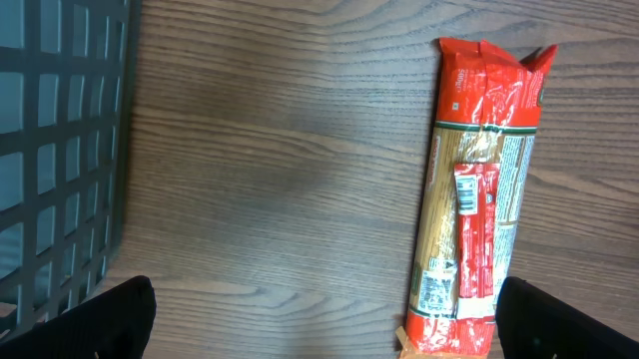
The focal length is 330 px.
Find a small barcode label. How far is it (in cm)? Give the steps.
Location: (466, 180)
Edge pixels: (466, 176), (468, 215)
Size in the image = √((468 − 466)² + (215 − 176)²) = 39 px
Real size ≈ 3.2 cm
Distance from the camera = focal length × real size / size in the image = 330 × 3.2 / 39 = 27.1 cm
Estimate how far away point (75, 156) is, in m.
0.210
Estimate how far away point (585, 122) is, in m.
0.286
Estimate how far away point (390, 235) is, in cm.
31.4
